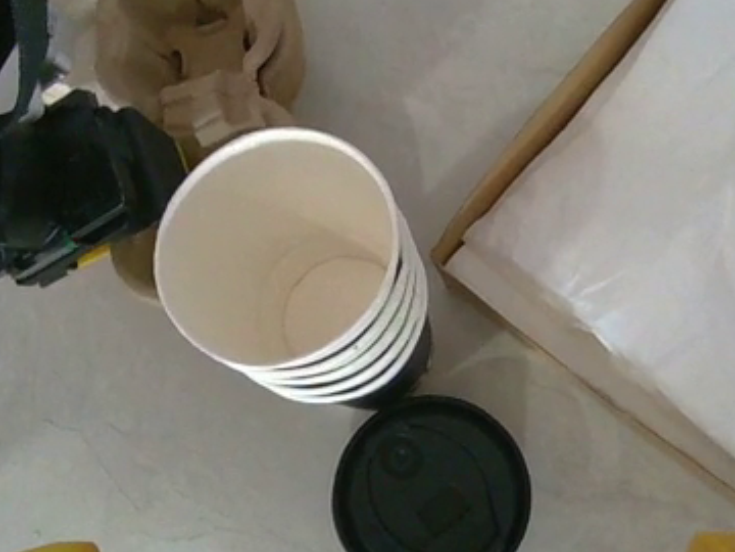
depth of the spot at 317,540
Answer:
About 0.420 m from the camera.
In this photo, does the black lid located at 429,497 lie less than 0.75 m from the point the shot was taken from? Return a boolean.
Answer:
true
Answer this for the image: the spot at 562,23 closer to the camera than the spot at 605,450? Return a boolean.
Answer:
false
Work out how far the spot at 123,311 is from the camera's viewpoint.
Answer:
The camera is 0.488 m from the spot at 123,311.
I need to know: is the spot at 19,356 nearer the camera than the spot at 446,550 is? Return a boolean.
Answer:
false
